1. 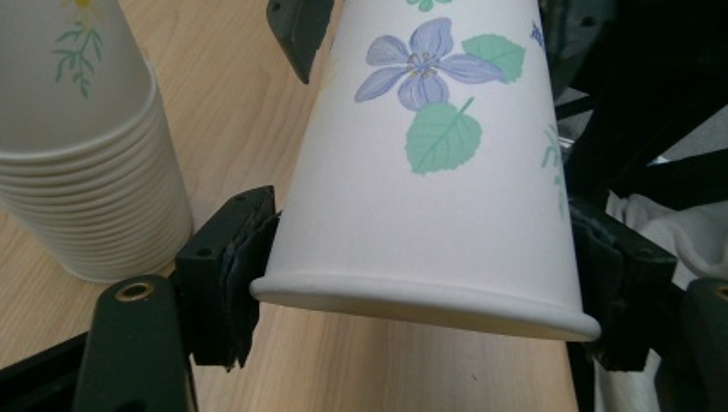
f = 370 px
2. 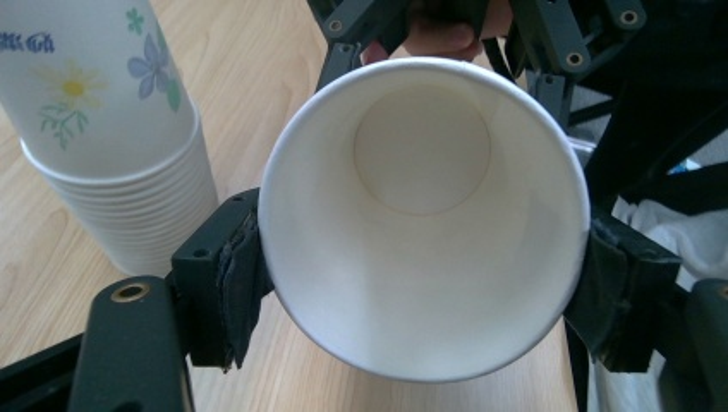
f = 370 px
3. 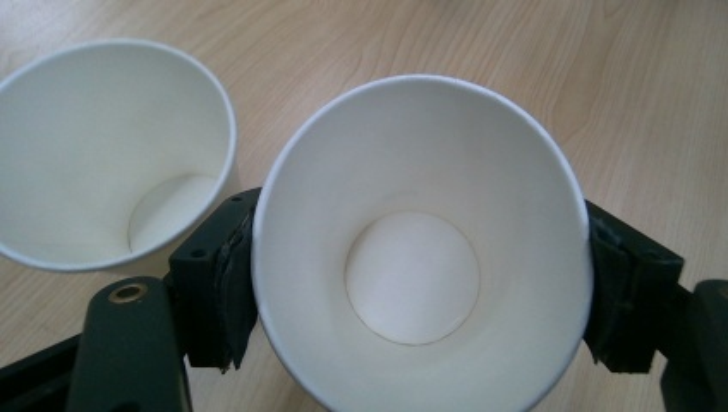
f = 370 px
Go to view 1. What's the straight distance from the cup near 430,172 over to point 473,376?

Around 18.7 cm

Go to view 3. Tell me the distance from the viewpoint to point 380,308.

Around 12.8 cm

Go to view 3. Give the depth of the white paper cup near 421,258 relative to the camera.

Around 13.5 cm

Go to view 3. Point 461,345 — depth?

Around 10.3 cm

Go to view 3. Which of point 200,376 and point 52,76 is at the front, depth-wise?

Point 52,76

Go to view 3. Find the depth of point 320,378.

Around 7.5 cm

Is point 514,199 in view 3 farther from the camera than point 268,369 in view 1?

No

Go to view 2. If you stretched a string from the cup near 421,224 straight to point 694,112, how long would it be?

Around 40.7 cm

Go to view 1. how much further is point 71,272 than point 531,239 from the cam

Around 13.1 cm

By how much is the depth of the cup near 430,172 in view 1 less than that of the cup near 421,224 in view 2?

8.0 cm

